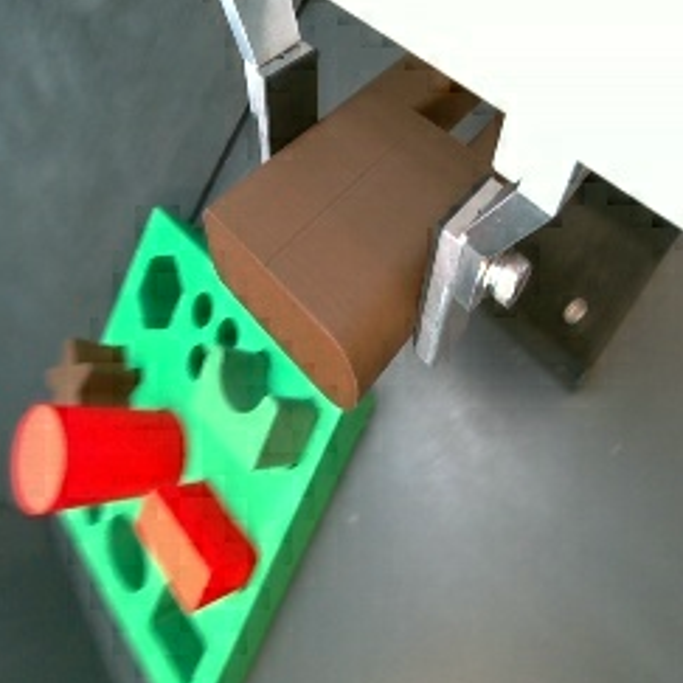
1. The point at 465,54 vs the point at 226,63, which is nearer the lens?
When the point at 465,54 and the point at 226,63 are compared by distance to the camera, the closer is the point at 465,54.
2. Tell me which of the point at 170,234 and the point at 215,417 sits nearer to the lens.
For the point at 170,234 versus the point at 215,417, closer to the camera is the point at 215,417.
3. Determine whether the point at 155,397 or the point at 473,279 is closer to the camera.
For the point at 155,397 versus the point at 473,279, closer to the camera is the point at 473,279.
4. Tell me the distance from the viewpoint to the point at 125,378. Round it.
In this image, the depth of the point at 125,378 is roughly 36 cm.
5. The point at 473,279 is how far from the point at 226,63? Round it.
Measured point to point, the point at 226,63 and the point at 473,279 are 36 cm apart.
